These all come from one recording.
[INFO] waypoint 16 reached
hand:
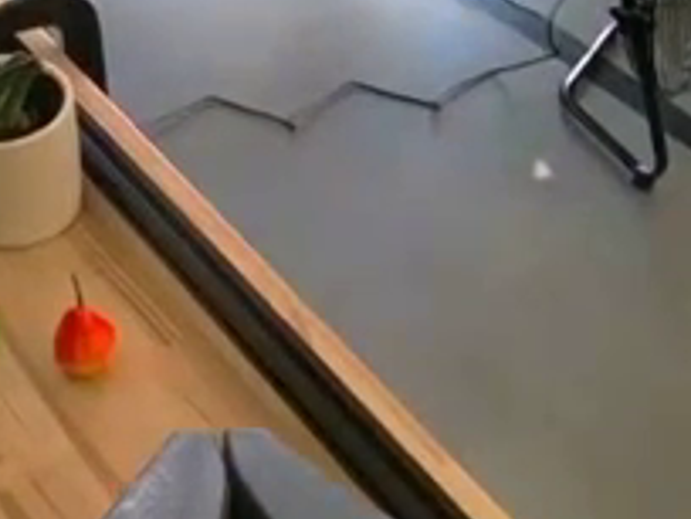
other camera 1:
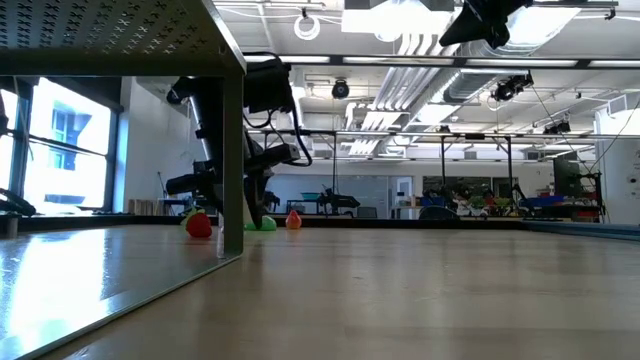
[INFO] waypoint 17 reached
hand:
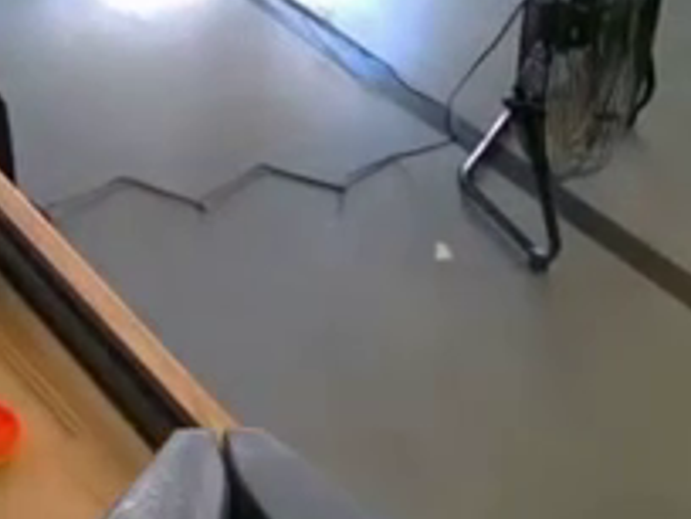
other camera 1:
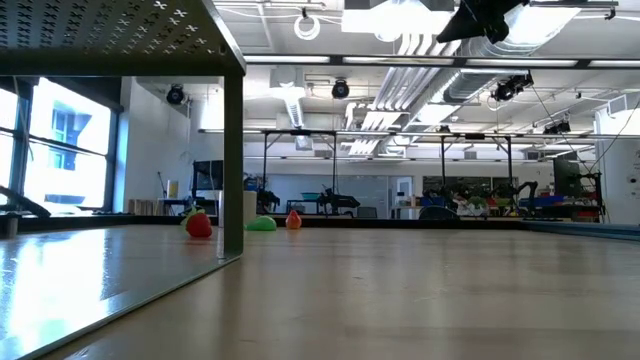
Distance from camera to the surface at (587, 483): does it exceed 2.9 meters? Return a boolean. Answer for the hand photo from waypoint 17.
false
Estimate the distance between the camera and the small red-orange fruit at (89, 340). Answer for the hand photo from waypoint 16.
around 0.51 meters
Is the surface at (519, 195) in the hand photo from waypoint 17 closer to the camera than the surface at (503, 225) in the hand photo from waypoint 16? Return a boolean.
false
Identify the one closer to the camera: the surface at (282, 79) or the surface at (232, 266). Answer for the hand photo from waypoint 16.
the surface at (232, 266)
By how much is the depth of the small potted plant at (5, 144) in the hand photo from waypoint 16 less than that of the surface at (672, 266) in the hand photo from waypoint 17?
1.55 meters
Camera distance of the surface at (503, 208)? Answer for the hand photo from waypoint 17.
around 2.12 meters
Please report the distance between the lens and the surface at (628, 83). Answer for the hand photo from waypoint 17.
around 2.13 meters
